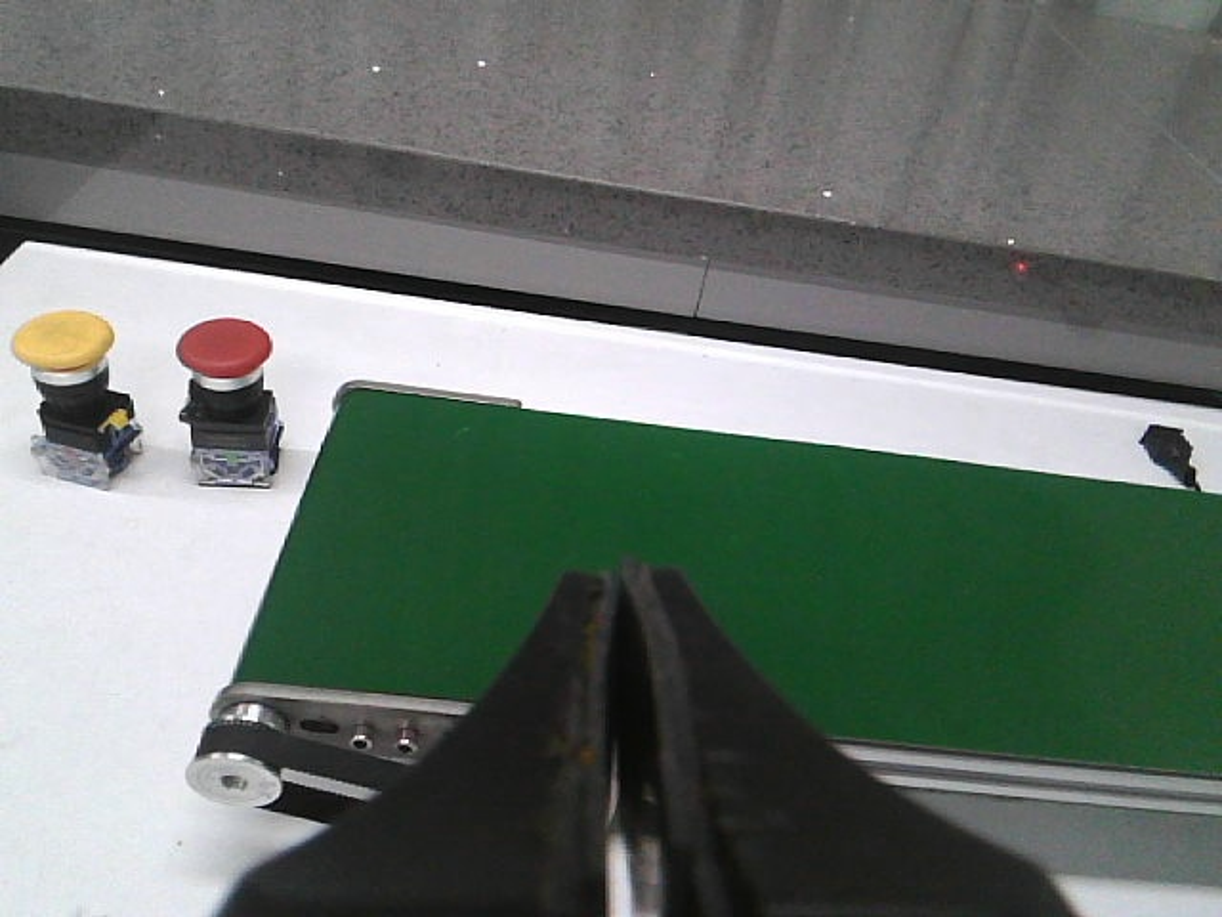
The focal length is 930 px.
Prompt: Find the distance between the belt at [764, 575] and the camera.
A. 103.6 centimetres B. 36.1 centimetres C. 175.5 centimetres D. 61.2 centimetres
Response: B. 36.1 centimetres

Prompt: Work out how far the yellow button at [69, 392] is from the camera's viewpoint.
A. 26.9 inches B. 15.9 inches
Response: B. 15.9 inches

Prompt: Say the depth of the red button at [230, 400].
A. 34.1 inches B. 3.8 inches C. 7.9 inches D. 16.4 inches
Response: D. 16.4 inches

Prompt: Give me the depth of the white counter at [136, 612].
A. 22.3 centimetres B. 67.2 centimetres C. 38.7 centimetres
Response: C. 38.7 centimetres

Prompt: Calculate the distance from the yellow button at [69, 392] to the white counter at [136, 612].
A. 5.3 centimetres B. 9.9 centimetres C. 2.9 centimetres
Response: B. 9.9 centimetres

